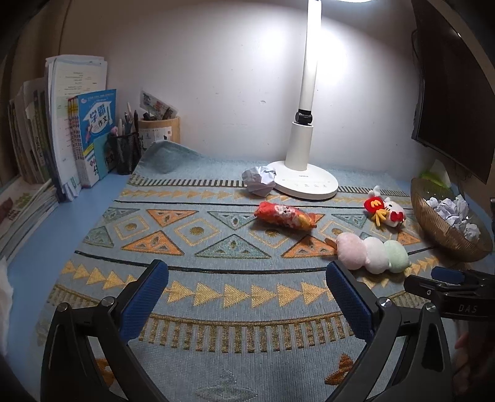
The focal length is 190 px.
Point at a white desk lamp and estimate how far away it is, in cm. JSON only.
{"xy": [299, 179], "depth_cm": 35.4}
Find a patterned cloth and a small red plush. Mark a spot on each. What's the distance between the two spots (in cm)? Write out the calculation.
Patterned cloth: at (246, 321), depth ≈ 14.4 cm
Small red plush: at (277, 214), depth ≈ 23.9 cm
Difference across the image ≈ 9.9 cm
Depth difference = 23.9 − 14.4 = 9.5 cm
Straight-line distance = √(difference across the image² + depth difference²) = √(9.9² + 9.5²) = 13.7 cm
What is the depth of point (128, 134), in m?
0.34
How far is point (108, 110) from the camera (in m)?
0.32
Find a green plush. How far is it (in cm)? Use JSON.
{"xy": [398, 256], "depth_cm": 17.5}
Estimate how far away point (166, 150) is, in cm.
35.1
